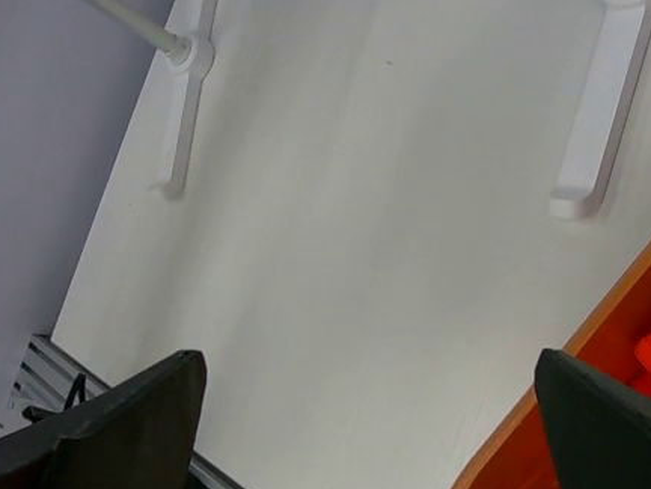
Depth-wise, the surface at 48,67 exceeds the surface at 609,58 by 364 millimetres.
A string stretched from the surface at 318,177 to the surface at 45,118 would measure 415 millimetres.
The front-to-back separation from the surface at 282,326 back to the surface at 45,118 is 222 millimetres.
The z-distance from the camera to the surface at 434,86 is 533 millimetres.
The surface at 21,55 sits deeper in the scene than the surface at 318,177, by 164 millimetres.
